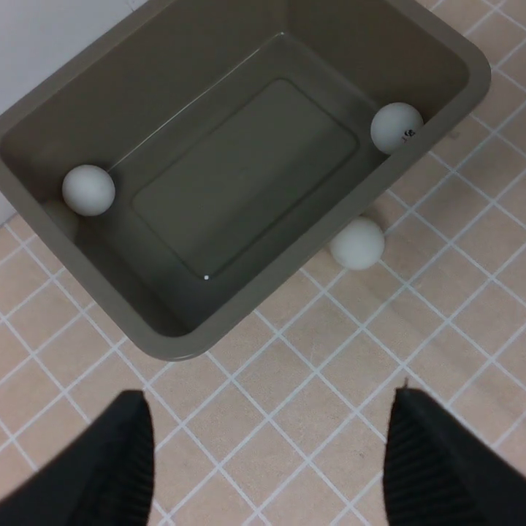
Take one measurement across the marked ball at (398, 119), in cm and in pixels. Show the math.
True span: about 3.8 cm
Edges: (374, 144), (412, 106)
Span in the image = sqrt((412 - 374)^2 + (144 - 106)^2) = 54 px
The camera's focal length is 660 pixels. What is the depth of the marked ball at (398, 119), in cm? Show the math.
Depth = focal length * true span / span in the image = 660 * 3.8 / 54 = 46.4 cm
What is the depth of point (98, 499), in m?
0.083
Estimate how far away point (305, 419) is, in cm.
45.9
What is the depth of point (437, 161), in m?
0.527
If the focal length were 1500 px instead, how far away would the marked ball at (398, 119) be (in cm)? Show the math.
Depth = focal length * true span / span in the image = 1500 * 3.8 / 54 = 105.6 cm
